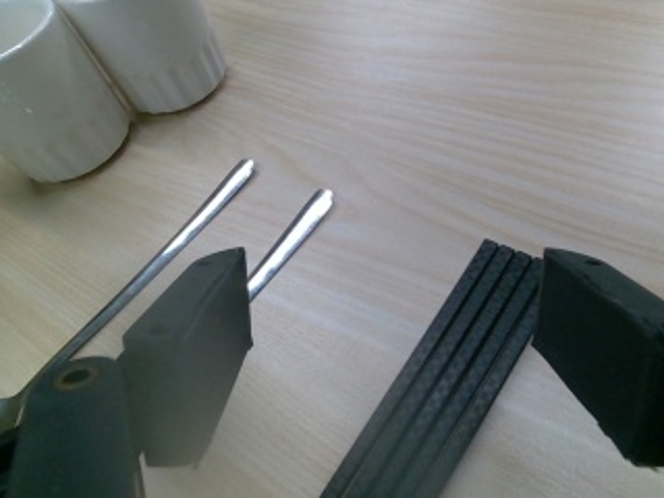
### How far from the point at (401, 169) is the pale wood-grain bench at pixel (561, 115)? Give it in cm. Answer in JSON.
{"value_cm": 8}

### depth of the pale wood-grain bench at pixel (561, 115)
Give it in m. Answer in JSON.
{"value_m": 0.20}

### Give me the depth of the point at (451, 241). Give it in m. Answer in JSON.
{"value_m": 0.18}

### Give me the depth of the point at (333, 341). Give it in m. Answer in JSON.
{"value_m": 0.16}

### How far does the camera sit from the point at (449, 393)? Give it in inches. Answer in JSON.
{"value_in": 6}

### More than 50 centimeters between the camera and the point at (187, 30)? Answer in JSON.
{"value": false}

